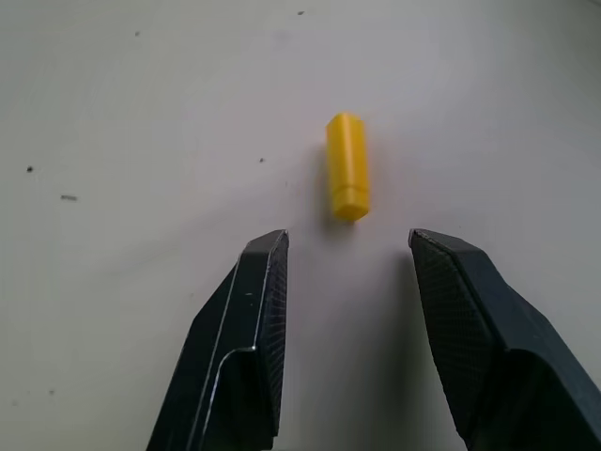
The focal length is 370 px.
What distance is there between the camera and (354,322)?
0.329 feet

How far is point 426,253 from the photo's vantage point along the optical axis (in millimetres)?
90

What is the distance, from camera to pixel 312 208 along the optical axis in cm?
12.0

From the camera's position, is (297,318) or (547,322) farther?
(297,318)

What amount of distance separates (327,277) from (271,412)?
1.80 inches

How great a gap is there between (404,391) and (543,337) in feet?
0.136

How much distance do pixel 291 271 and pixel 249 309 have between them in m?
0.043

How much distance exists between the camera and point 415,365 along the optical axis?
0.095 meters

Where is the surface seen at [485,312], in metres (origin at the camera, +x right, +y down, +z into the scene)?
(0.032, 0.015, 0.062)

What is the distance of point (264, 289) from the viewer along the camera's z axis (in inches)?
2.75

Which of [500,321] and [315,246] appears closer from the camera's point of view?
[500,321]

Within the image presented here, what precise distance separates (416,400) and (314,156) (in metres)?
0.082

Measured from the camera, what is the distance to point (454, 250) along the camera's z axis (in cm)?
7.6

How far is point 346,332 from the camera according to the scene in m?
0.099

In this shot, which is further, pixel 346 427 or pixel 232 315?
pixel 346 427

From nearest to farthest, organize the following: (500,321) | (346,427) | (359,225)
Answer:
1. (500,321)
2. (346,427)
3. (359,225)

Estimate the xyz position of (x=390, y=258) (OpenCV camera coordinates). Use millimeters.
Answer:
(28, 10, 110)

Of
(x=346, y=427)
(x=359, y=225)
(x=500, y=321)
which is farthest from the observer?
(x=359, y=225)

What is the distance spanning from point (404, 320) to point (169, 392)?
0.066 metres

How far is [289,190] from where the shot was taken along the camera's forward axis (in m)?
0.124

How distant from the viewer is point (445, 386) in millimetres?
76

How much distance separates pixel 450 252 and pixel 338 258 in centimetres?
4.0

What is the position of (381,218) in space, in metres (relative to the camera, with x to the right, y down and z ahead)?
(0.027, -0.002, 0.117)
